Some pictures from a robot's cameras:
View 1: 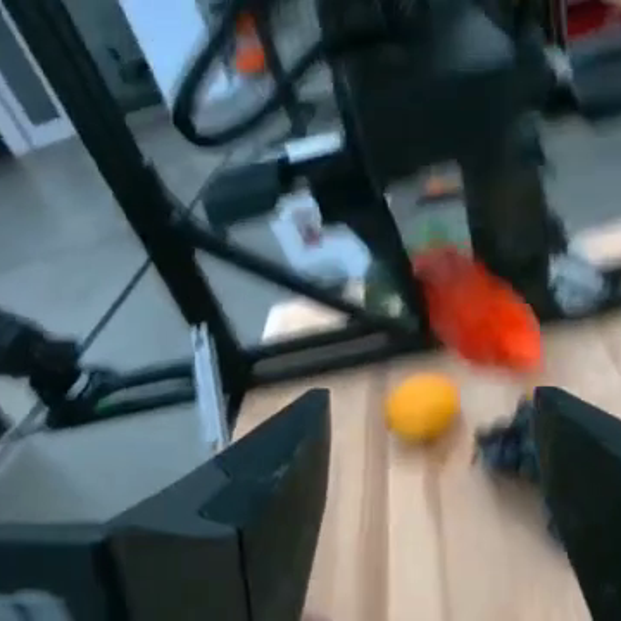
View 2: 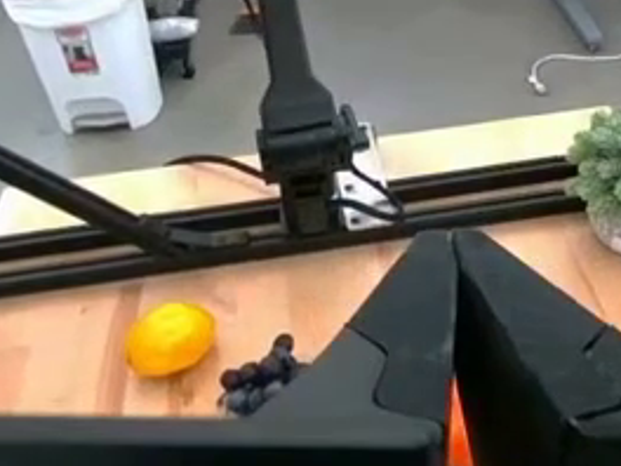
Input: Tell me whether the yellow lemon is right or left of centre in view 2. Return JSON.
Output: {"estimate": "left"}
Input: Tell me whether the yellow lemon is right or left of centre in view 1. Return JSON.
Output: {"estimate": "right"}
